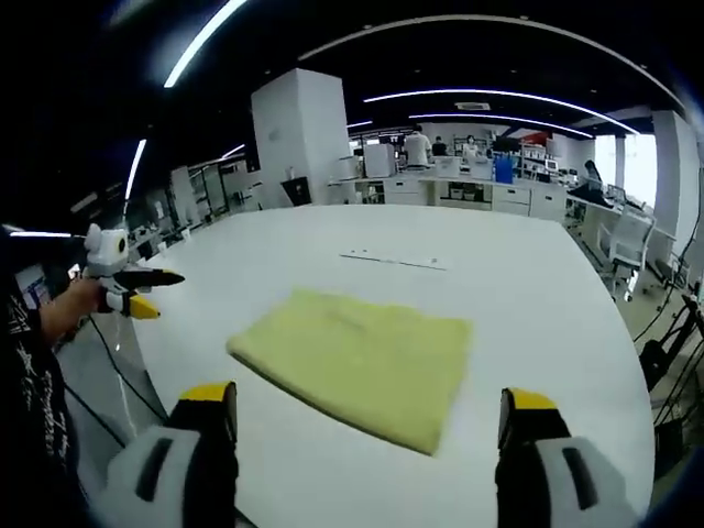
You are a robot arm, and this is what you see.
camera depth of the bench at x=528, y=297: 0.378 meters
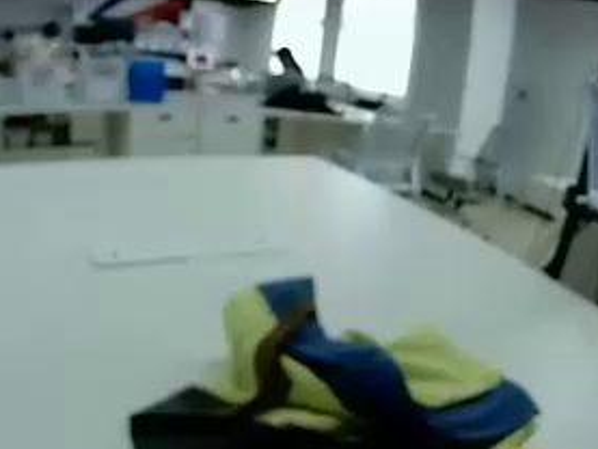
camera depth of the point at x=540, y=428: 0.382 meters
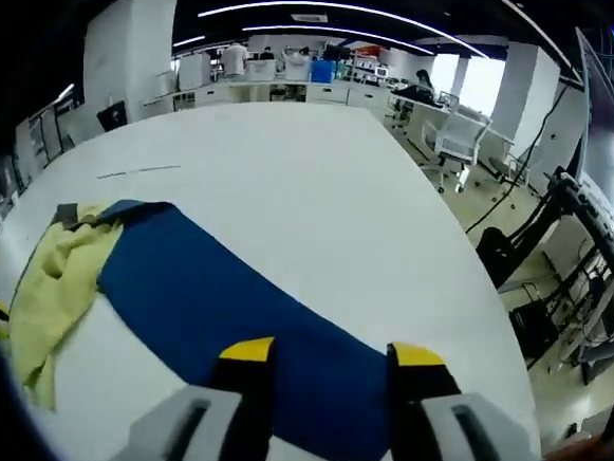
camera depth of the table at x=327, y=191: 0.288 meters
